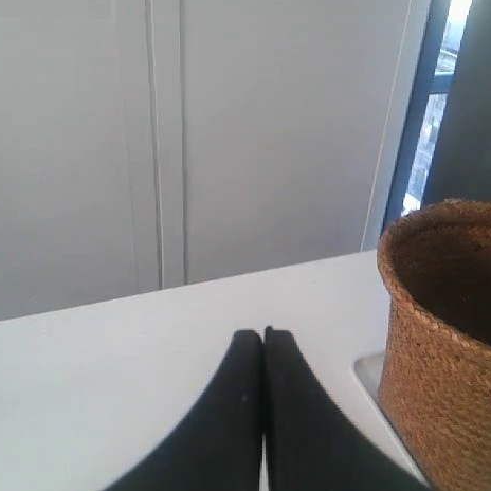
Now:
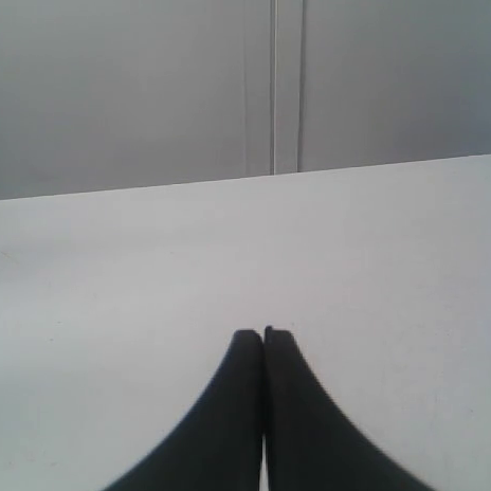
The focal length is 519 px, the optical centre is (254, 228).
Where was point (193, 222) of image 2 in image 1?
[80, 364]
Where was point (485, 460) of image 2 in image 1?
out of view
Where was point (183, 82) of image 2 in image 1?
[69, 177]
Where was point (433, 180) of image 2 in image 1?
[297, 294]
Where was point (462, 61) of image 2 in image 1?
[329, 149]
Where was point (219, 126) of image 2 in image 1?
[107, 214]
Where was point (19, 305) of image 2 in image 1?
out of view
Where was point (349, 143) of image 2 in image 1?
[232, 220]
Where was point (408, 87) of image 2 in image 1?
[283, 172]
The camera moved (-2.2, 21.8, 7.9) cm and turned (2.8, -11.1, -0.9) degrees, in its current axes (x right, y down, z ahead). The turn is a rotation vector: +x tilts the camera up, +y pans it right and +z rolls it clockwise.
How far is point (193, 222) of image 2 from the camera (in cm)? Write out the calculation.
Same point in image 1: (80, 364)
Lens distortion: small
Corrected for the turn = (80, 364) rotated by (-2.8, 11.1, 0.9) degrees = (183, 383)
Parallax in y = 383 - 222 = 161 px
Pixels from centre = 383 - 228 = 155 px
Depth = (focal length * move down - pixels from centre * move ahead) / parallax = (519 * 21.8 - 155 * 7.9) / 161 = (11314.2 - 1224.5) / 161 = 10089.7 / 161 = 62.7 cm
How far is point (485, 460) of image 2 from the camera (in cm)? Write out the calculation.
Same point in image 1: out of view, so can't triangulate
Estimated depth: about 31.8 cm
